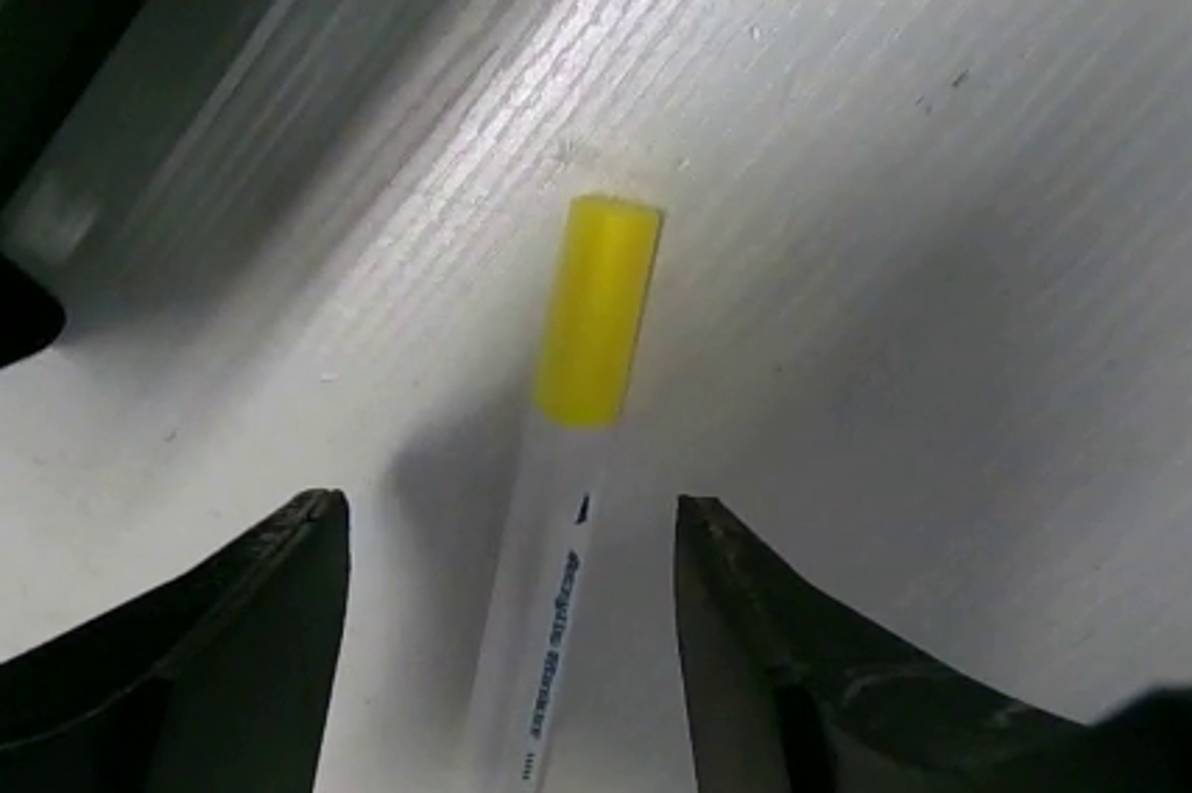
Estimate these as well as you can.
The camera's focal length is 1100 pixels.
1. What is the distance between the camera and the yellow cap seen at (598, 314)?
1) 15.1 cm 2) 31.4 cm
1
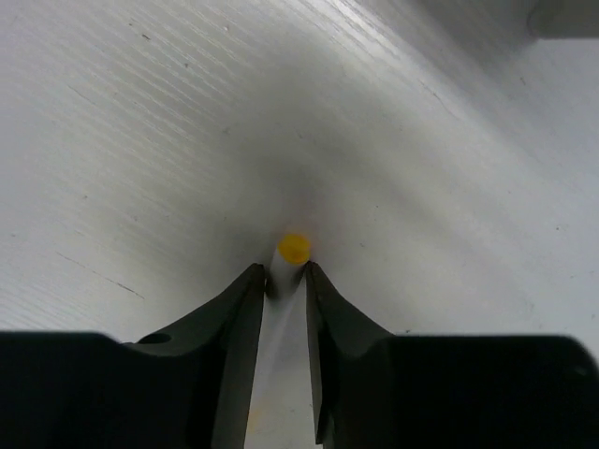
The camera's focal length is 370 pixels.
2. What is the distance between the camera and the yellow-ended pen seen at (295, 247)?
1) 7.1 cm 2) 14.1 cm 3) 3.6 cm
2
